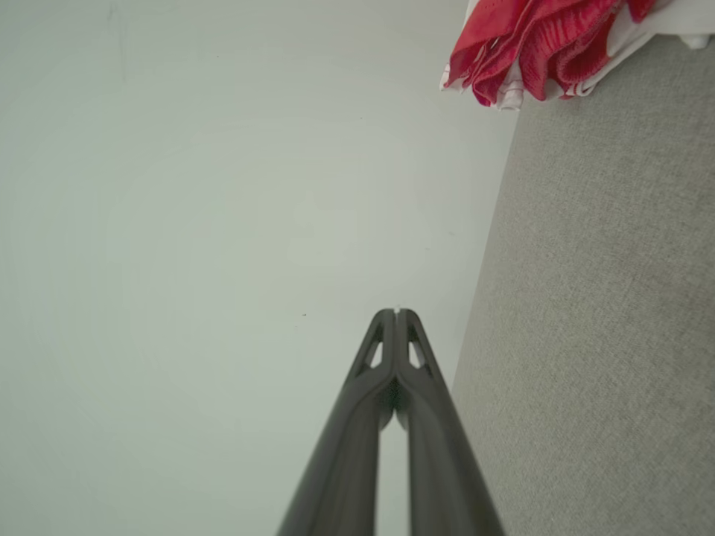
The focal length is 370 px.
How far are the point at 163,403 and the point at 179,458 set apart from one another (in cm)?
17.5

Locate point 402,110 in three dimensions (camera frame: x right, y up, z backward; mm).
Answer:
(67, 235, -563)

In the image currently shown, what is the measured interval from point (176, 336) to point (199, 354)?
56mm

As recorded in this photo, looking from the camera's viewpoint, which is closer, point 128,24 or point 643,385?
point 643,385

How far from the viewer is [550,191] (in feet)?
0.840

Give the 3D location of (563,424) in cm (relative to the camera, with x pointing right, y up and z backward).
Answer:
(12.7, -9.7, -20.9)

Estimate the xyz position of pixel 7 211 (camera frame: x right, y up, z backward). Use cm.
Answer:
(-61.7, 9.8, -71.0)

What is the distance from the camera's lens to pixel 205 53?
0.580 m

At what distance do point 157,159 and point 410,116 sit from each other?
412mm

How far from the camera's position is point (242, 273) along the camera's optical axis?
704mm

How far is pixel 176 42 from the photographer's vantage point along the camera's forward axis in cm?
57.9

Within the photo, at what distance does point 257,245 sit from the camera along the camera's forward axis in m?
0.682

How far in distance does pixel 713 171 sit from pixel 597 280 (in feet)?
0.251

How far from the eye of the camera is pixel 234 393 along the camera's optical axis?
2.652 feet

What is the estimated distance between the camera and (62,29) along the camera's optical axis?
0.588 metres

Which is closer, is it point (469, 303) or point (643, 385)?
point (643, 385)

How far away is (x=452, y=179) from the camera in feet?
1.927

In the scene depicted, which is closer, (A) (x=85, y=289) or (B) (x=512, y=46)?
(B) (x=512, y=46)

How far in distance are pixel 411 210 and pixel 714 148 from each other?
1.620 feet

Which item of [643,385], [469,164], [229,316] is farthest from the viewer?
[229,316]

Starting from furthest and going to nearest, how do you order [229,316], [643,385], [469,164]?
[229,316]
[469,164]
[643,385]

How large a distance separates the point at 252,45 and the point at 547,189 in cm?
49.1

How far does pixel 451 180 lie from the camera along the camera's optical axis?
587 millimetres
